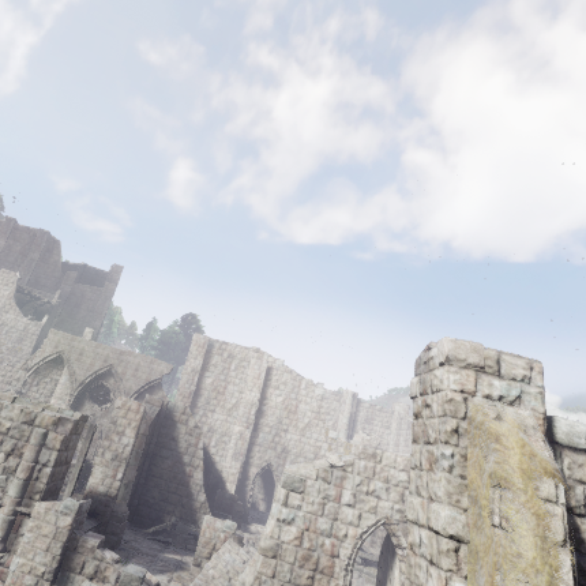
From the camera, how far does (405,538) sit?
48.0 ft

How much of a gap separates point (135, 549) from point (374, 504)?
1051 cm

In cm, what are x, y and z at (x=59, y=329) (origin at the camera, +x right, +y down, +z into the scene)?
(-2874, 446, 5083)

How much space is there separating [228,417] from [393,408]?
1864 cm

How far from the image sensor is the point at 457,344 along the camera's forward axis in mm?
6870

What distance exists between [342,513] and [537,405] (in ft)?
31.9

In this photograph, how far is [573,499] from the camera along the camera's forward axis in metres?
6.56

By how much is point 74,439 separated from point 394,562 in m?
11.4

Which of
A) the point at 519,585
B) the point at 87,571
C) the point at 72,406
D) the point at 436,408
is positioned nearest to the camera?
the point at 519,585

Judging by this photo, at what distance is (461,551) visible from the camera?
5.97 metres

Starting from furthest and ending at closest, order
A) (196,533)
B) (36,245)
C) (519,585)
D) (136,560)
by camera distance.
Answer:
(36,245), (196,533), (136,560), (519,585)

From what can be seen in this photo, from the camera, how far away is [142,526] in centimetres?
2234

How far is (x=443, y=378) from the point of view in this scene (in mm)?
6844

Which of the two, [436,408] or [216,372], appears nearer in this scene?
[436,408]

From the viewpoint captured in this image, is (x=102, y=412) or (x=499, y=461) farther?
(x=102, y=412)

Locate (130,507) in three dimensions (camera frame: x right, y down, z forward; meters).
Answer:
(-8.34, 10.76, 22.25)

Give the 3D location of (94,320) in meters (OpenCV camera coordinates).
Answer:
(-24.96, 3.51, 52.39)

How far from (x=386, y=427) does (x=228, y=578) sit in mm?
31661

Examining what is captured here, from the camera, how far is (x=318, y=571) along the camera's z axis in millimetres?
14039

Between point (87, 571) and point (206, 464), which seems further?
point (206, 464)

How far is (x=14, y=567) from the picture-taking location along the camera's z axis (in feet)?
41.8

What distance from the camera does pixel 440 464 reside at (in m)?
6.44

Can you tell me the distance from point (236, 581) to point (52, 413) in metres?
8.24
